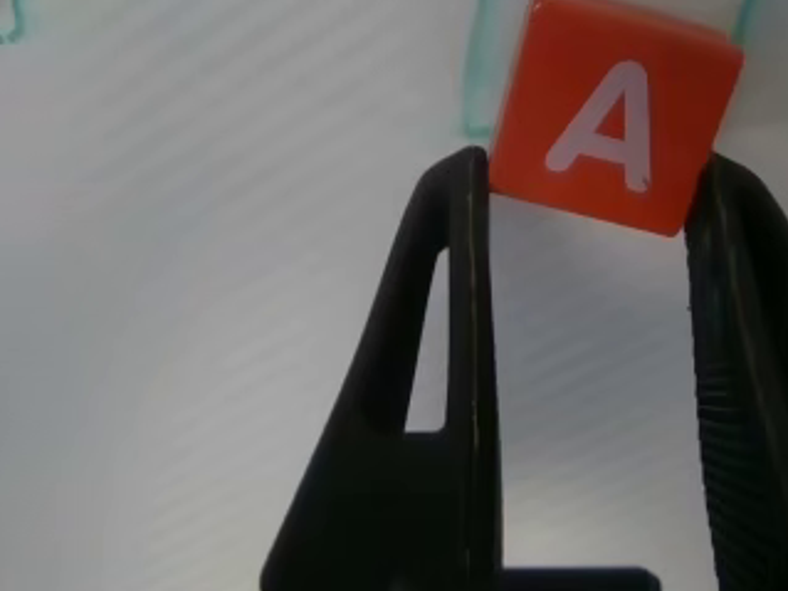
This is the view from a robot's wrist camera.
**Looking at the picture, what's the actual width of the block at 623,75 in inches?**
1.1 in

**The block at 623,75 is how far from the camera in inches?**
4.3 in

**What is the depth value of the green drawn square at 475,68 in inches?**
5.1 in

